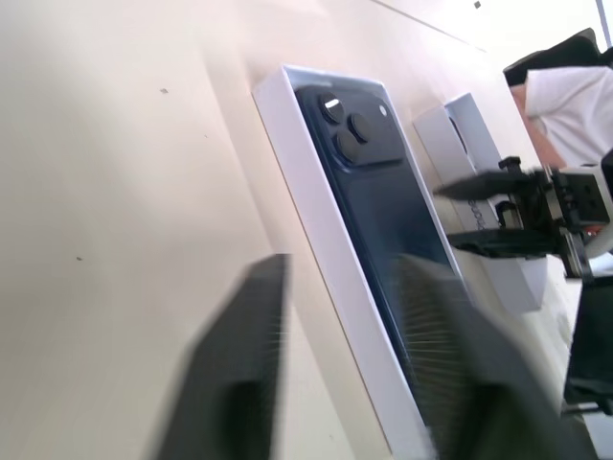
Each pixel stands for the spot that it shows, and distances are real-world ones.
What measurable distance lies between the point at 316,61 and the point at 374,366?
7.17 inches

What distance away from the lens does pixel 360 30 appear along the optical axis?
0.986 ft

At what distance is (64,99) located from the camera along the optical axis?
0.115 metres

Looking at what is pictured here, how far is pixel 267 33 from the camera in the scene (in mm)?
205

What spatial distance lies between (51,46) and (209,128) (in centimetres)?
5.7

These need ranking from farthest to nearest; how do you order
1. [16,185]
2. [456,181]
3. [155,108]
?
[456,181], [155,108], [16,185]

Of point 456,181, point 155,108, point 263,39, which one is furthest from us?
point 456,181

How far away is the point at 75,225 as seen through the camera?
0.106 metres

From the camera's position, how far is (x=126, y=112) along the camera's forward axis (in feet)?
0.422

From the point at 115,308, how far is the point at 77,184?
0.125 ft

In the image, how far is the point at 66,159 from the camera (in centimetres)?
11.0

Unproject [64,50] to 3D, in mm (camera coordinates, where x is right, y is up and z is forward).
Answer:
(-78, 59, 120)

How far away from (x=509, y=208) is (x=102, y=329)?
277 millimetres

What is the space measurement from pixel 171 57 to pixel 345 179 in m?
0.090

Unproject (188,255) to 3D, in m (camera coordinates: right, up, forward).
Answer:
(-0.040, -0.008, 0.127)

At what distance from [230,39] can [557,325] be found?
1.406ft

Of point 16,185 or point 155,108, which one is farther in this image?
point 155,108

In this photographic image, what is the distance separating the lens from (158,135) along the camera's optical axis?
0.442 feet

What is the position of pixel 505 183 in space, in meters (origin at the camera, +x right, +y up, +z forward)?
(0.141, 0.034, 0.265)

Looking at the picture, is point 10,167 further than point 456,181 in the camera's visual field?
No

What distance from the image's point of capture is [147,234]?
0.119 meters

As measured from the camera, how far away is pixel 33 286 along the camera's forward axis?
0.311 ft
